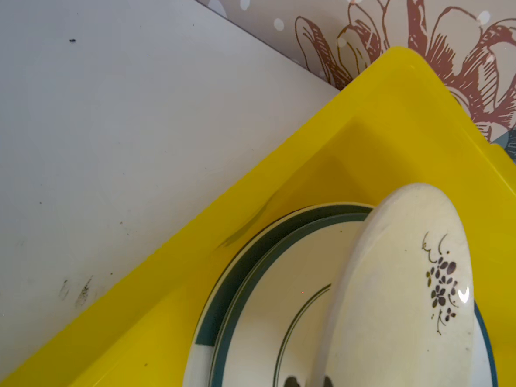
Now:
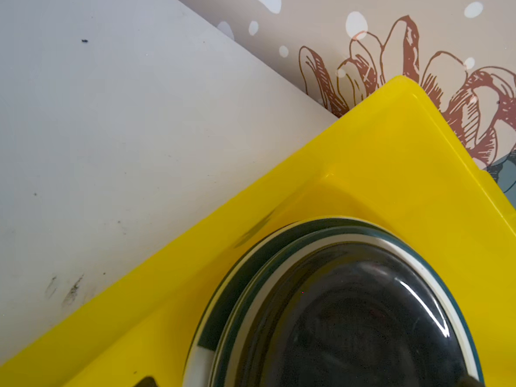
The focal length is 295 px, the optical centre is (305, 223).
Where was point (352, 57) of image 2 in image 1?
[352, 23]
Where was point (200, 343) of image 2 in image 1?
[198, 341]
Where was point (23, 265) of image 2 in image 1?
[36, 271]
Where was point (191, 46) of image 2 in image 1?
[181, 31]
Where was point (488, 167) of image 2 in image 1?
[510, 131]
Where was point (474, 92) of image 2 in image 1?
[490, 50]
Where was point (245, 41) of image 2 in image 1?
[237, 18]
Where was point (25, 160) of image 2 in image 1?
[28, 170]
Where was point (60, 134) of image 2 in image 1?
[58, 141]
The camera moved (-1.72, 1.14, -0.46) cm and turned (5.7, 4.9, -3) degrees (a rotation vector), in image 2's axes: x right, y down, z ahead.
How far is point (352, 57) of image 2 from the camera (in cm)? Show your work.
Same point in image 1: (352, 23)
Lens distortion: small, but non-square pixels can throw off triangulation
Estimated depth ≈ 25.7 cm
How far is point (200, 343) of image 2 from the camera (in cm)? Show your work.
Same point in image 1: (198, 341)
Lens distortion: small, but non-square pixels can throw off triangulation
Estimated depth ≈ 13.3 cm
